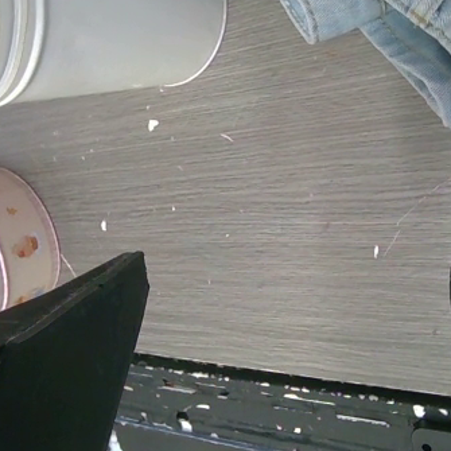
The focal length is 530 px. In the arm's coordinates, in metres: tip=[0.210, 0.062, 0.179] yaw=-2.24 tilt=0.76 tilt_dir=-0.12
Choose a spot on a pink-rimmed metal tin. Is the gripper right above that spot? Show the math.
Pink-rimmed metal tin: pixel (7, 234)
Spot straight below the gripper: (436, 168)
Error right in the image ≈ -0.335 m
Error up in the image ≈ -0.076 m
Image right, in the arm's axes = (cos(yaw), sin(yaw)) = (cos(-2.24), sin(-2.24)) = (-0.620, -0.784)
Image up, in the arm's axes = (-sin(yaw), cos(yaw)) = (0.784, -0.620)
Move = error right × image right + error up × image up = -0.335 × (-0.620, -0.784) + (-0.076) × (0.784, -0.620) = (0.148, 0.310) m
Target = tip + move = (0.210, 0.062) + (0.148, 0.310) = (0.358, 0.372) m
Distance to move = √(0.148² + 0.310²) = 0.344 m
Lined up (within 0.02 m)? 0.344 ≥ 0.02, so no
